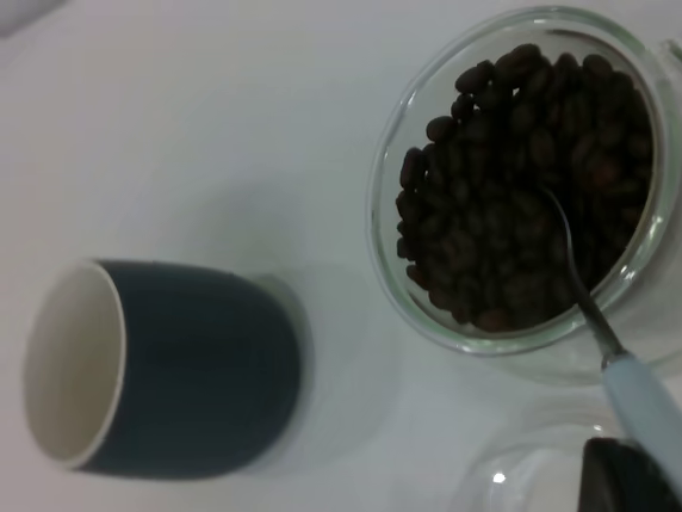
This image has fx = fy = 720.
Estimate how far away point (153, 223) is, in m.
0.418
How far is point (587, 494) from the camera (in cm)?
12.3
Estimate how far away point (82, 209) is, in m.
0.470
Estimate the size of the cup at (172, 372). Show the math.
Physical size ~ 11.4 cm
Edges: (25, 359), (299, 384)
Size in the image = sqrt((299 - 25)**2 + (384 - 359)**2) = 275 px
